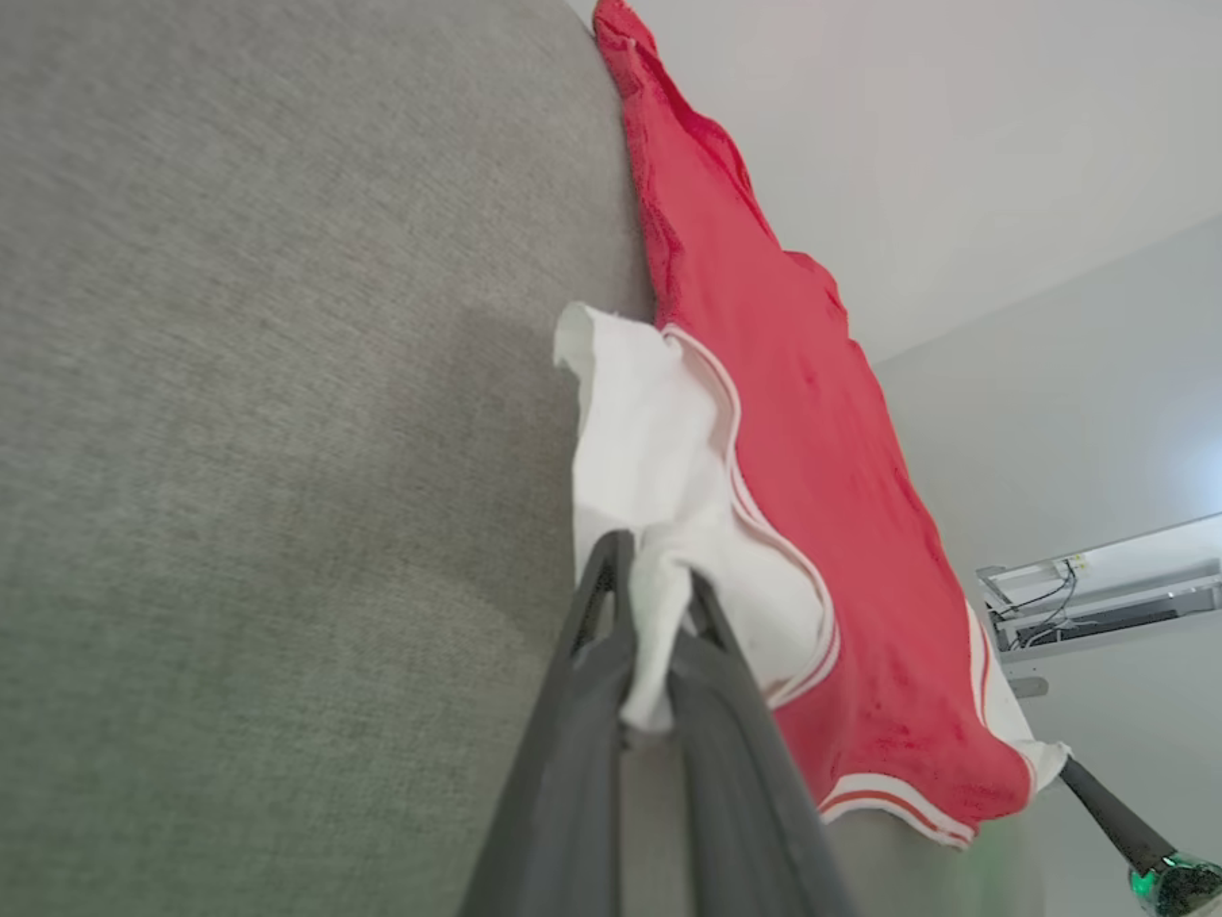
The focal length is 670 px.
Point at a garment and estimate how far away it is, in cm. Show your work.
Location: (922, 754)
Endpoints: (628, 146), (970, 837)
Span in pixels = sqrt((970 - 628)**2 + (837 - 146)**2) = 771 px
Real span ~ 37.3 cm
Distance from the camera = focal length * real span / span in pixels = 670 * 37.3 / 771 = 32.4 cm
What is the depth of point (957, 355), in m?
0.894
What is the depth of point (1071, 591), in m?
1.444
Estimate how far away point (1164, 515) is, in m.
1.143
